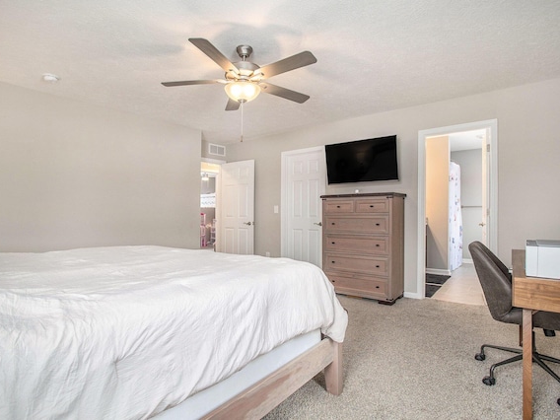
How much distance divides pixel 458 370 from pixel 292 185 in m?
3.49

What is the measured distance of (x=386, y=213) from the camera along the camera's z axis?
12.2ft

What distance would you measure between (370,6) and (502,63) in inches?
64.0

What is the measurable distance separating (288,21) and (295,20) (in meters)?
0.05

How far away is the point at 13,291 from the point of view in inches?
46.1

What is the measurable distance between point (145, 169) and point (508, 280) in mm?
4185

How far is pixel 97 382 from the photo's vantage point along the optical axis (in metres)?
0.88

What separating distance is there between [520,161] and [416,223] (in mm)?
1244

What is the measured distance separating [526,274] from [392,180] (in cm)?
270

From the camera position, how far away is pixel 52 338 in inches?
32.8

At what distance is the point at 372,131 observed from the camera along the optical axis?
4.34 m

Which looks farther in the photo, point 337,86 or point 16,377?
point 337,86

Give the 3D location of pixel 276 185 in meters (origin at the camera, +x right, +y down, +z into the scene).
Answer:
(-0.06, -0.41, 5.36)

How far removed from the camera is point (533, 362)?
83.9 inches

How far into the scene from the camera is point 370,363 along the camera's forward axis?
89.0 inches

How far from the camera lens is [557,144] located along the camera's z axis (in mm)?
3218

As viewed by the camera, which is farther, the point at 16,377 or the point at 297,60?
the point at 297,60

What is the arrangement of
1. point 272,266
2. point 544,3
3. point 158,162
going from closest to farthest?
point 272,266, point 544,3, point 158,162

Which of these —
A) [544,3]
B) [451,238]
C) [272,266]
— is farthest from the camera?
[451,238]

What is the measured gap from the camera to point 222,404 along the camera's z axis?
48.5 inches

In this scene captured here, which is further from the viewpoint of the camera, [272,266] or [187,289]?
[272,266]

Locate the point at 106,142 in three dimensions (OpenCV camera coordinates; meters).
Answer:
(-2.18, -0.85, 3.98)

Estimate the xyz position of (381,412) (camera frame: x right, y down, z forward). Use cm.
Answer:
(54, 109, 171)
